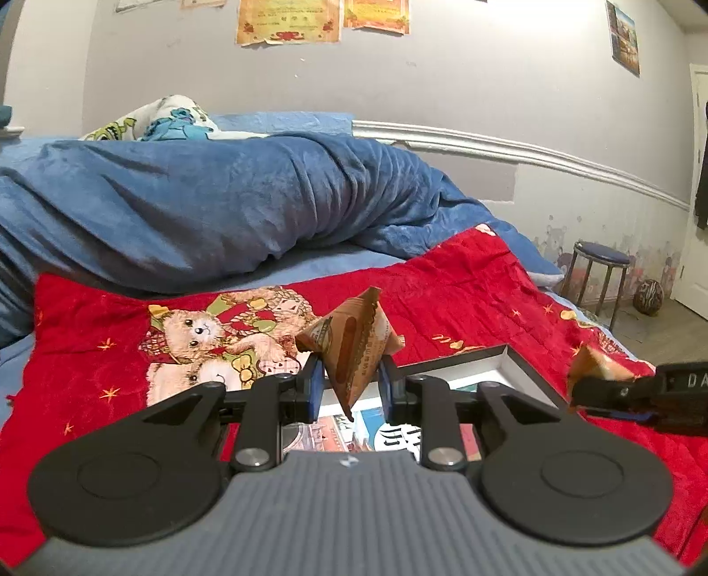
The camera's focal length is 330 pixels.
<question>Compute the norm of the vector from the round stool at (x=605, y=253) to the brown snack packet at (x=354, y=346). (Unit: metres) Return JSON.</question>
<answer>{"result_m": 1.534}</answer>
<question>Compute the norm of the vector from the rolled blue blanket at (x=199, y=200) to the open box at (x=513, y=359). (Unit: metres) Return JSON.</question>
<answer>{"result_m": 0.553}</answer>
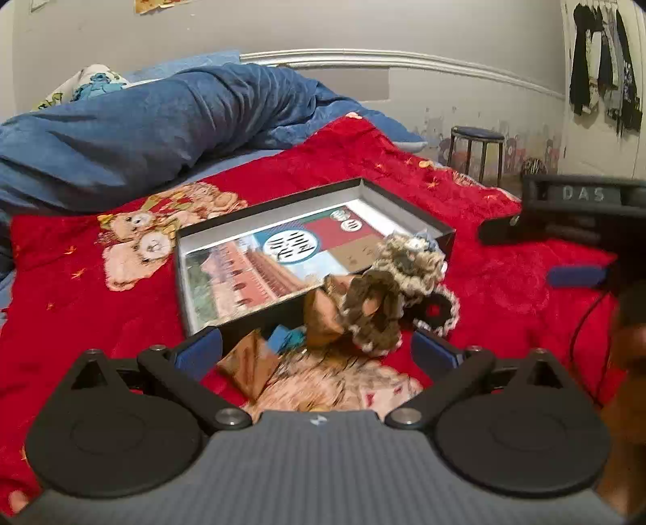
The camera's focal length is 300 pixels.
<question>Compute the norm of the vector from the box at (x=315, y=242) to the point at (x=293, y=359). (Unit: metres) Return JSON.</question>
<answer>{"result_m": 0.186}</answer>
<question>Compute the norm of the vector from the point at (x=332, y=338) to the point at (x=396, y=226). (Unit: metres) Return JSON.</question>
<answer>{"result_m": 0.240}</answer>
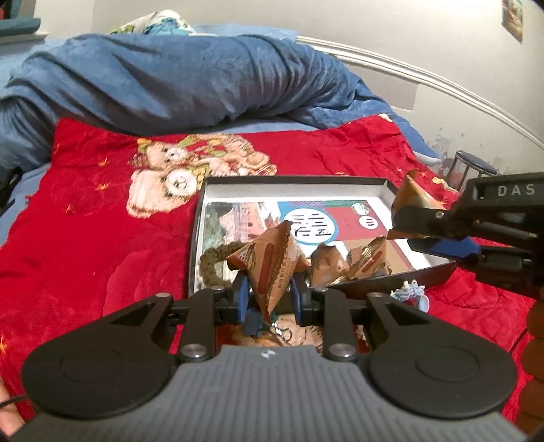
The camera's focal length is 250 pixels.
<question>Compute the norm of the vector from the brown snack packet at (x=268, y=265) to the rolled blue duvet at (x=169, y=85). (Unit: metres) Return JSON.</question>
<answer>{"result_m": 0.597}</answer>
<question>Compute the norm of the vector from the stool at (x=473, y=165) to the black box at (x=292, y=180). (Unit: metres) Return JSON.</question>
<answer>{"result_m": 1.321}</answer>
